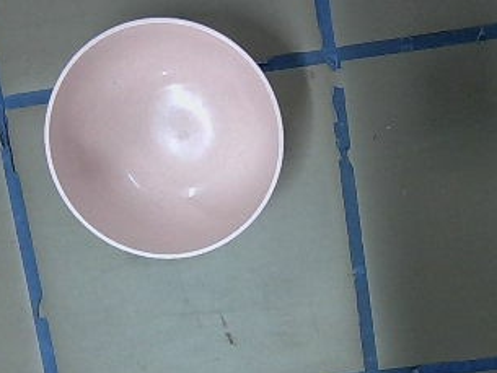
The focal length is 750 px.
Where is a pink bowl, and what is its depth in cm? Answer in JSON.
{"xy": [163, 136], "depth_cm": 52.7}
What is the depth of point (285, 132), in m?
0.532
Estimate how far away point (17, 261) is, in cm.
55.1
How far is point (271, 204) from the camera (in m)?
0.540
